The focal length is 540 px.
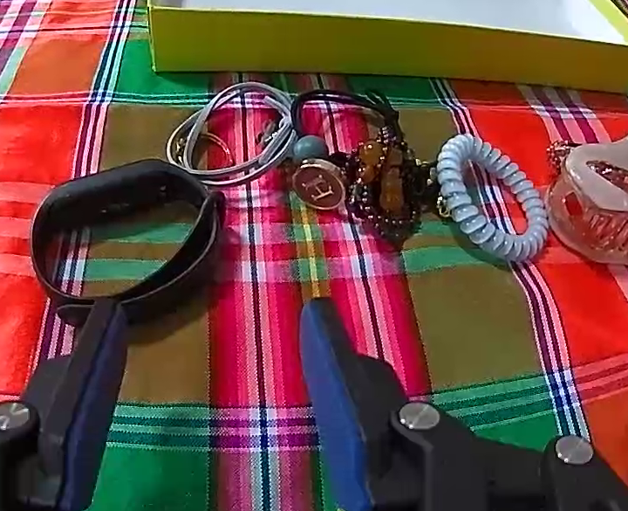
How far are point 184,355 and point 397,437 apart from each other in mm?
89

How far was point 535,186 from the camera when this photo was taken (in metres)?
0.218

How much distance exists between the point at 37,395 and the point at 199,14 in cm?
17.8

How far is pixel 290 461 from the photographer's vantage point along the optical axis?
14.1 cm

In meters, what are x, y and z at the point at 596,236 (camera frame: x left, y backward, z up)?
(-0.112, -0.191, 0.003)

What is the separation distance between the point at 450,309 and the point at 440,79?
0.131 m

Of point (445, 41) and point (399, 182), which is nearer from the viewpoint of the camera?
point (399, 182)

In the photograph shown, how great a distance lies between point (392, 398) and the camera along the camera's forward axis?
0.092 meters

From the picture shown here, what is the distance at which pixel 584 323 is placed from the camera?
0.180m

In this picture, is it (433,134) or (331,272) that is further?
(433,134)

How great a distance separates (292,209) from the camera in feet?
0.640

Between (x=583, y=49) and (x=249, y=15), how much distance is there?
0.178 m

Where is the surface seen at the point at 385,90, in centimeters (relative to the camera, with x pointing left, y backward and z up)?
(-3.5, -24.3, 7.6)

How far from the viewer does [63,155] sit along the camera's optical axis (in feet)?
0.627

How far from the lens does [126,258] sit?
0.172 meters

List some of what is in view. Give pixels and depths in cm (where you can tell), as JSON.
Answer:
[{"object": "plaid cloth", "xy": [219, 490], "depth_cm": 13.3}, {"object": "shallow yellow box", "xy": [393, 50], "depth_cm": 23.5}, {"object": "pale blue coil tie", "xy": [494, 199]}, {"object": "black band", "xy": [126, 242]}]

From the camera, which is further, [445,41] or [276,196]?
[445,41]

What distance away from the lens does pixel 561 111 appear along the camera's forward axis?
254 millimetres
